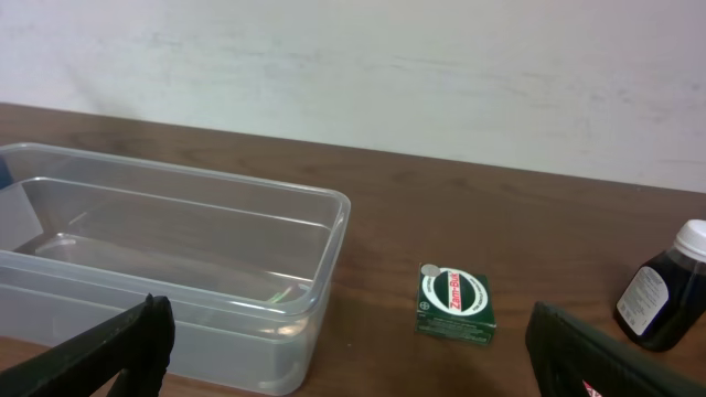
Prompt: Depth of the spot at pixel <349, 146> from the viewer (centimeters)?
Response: about 61.7 centimeters

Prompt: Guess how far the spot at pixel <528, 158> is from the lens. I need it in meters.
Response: about 0.582 meters

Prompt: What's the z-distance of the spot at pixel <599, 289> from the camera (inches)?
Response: about 14.3 inches

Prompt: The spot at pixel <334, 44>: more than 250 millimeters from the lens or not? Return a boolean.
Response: true

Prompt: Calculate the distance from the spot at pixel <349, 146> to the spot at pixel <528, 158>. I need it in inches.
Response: about 11.7 inches

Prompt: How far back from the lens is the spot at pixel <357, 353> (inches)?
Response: about 11.0 inches

